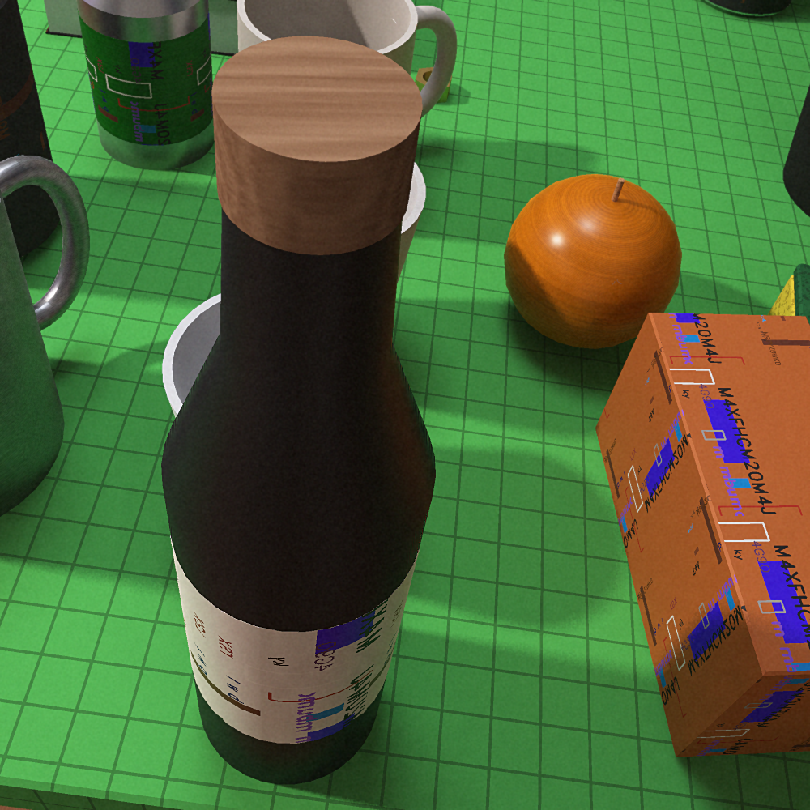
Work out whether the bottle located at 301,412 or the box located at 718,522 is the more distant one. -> box
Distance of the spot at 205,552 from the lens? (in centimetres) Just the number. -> 19.2
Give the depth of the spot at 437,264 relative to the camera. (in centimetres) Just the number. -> 45.1
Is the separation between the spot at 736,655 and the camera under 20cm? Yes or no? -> No
